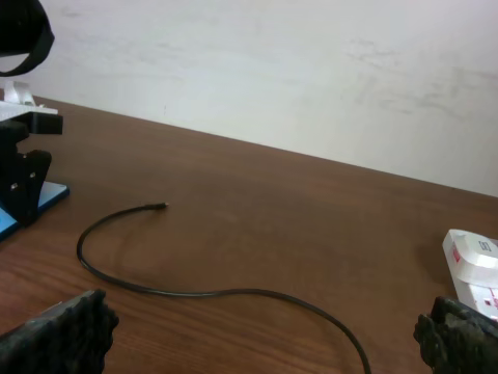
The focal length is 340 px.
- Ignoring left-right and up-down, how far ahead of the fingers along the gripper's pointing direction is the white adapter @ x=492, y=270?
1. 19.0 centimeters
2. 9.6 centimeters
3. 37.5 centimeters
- 1. 19.0 centimeters
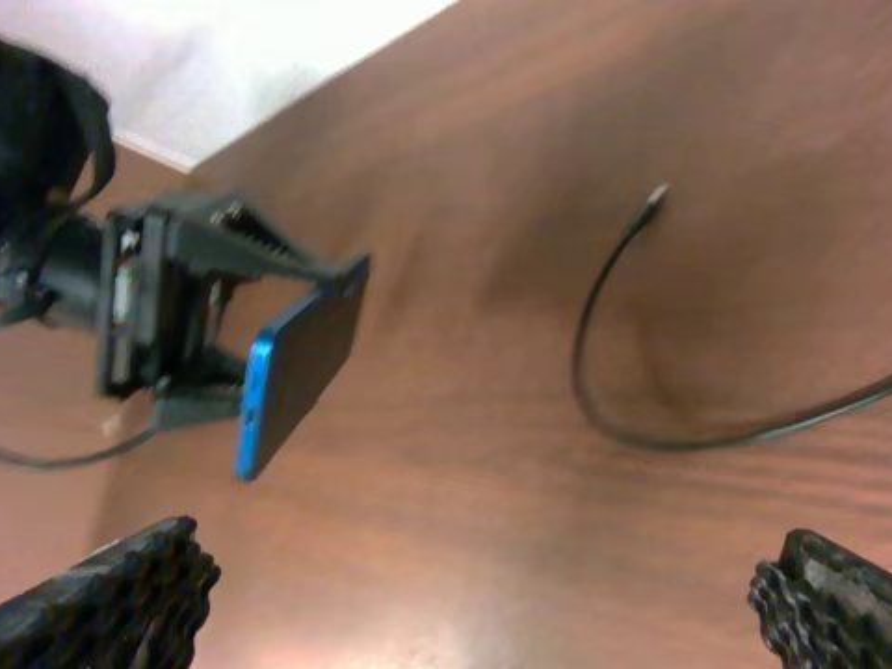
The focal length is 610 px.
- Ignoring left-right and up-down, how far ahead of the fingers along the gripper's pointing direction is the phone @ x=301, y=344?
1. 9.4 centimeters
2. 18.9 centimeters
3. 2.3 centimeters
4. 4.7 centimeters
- 2. 18.9 centimeters
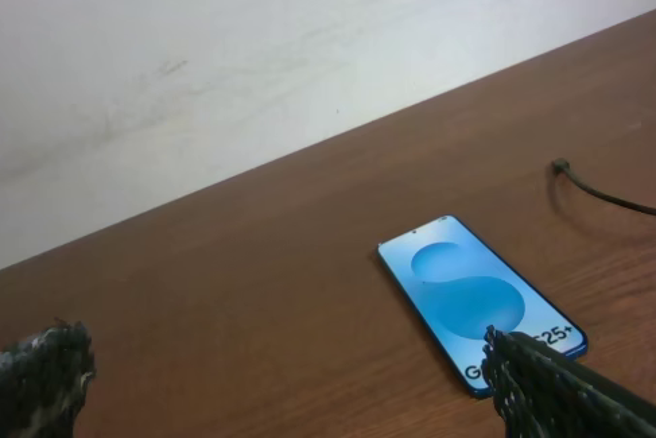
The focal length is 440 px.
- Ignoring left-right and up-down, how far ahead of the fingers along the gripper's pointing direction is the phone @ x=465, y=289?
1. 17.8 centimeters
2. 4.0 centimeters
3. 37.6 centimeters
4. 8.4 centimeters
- 1. 17.8 centimeters
